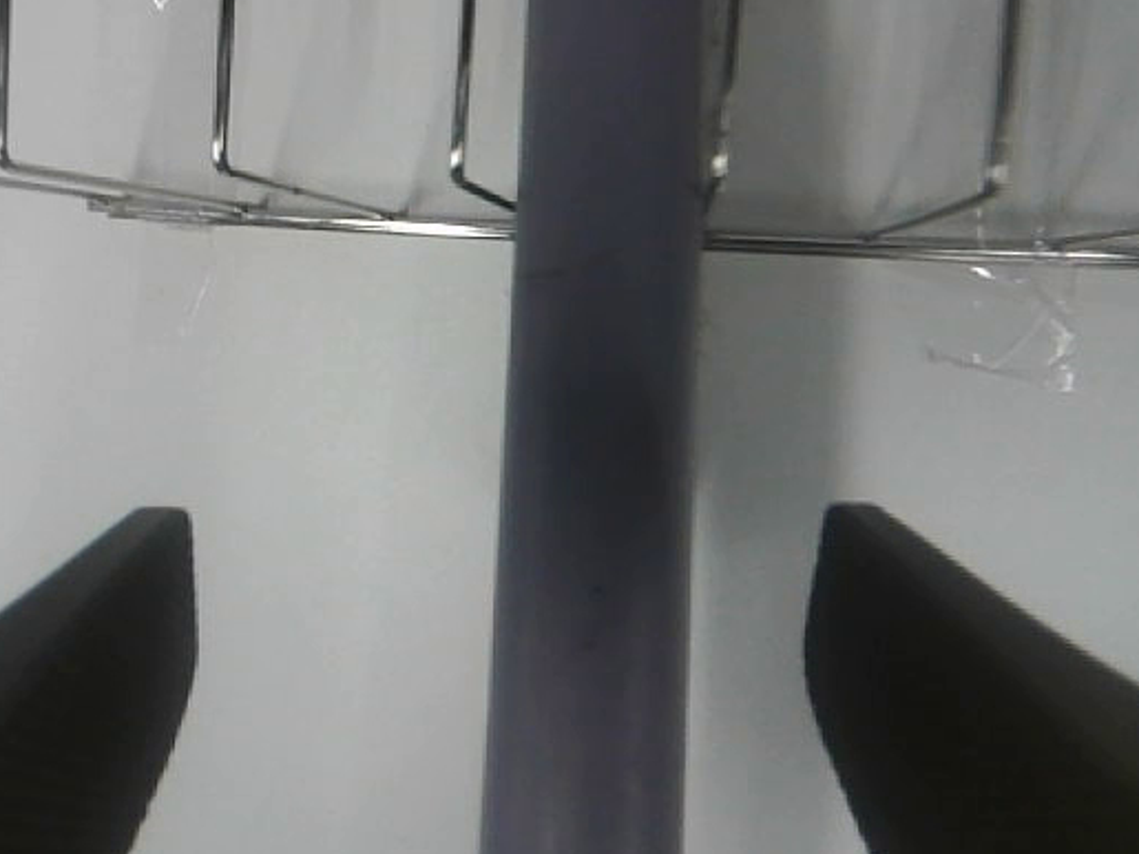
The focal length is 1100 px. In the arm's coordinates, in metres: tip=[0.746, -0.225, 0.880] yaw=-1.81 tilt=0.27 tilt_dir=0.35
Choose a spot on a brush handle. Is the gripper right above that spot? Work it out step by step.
Brush handle: at (607, 359)
Where the gripper would land: (540, 467)
Error right in the image ≈ 0.009 m
Error up in the image ≈ 0.015 m
Image right, in the arm's axes = (cos(yaw), sin(yaw)) = (cos(-1.81), sin(-1.81)) = (-0.237, -0.972)
Image up, in the arm's axes = (-sin(yaw), cos(yaw)) = (0.972, -0.237)
Move = error right · image right + error up · image up = 0.009 · (-0.237, -0.972) + 0.015 · (0.972, -0.237) = (0.012, -0.012) m
Goal = tip + move = (0.746, -0.225) + (0.012, -0.012) = (0.758, -0.237) m
Length of the move = √(0.012² + (-0.012)²) = 0.017 m
Lined up (within 0.02 m)? 0.017 < 0.02, so yes
